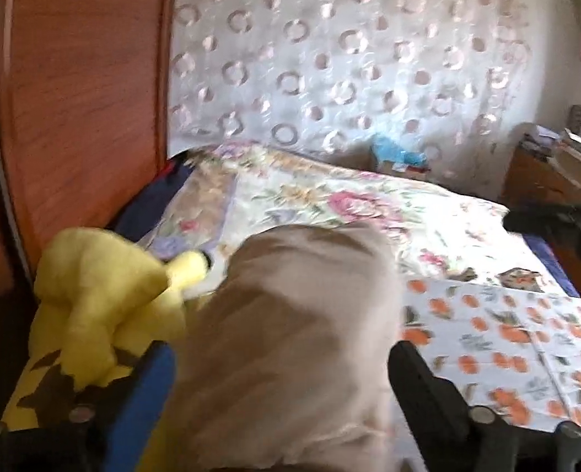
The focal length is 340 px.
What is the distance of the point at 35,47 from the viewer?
1.275ft

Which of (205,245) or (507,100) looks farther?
(507,100)

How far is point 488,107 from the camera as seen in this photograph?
1692 mm

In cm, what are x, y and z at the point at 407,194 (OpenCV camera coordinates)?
(42.1, -15.3, 118.6)

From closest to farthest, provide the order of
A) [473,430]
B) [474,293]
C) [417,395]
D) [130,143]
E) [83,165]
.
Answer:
[473,430] → [417,395] → [474,293] → [83,165] → [130,143]

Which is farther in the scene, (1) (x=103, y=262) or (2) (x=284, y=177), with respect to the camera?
(2) (x=284, y=177)

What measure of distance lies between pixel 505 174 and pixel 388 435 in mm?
2242

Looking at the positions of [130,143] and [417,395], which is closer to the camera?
[417,395]

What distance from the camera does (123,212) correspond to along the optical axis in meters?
0.79

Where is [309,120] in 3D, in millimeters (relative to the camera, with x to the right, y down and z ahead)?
(108, -645, 1835)

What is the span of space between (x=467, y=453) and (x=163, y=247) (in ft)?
2.00

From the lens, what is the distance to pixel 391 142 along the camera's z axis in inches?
72.82

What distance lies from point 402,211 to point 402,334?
0.87 metres

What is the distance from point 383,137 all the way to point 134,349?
1.85 m

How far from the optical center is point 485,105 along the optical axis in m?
1.69

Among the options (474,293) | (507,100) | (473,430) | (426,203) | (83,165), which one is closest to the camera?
(473,430)

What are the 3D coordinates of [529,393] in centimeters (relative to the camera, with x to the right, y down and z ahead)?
(19.1, 11.9, 20.0)

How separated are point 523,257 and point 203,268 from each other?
1.03 meters

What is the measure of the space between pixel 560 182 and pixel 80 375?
2078 mm

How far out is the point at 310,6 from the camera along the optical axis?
152.1cm

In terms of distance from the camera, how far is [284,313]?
0.629 ft

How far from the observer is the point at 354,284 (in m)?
0.23

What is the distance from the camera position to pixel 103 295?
0.30 metres
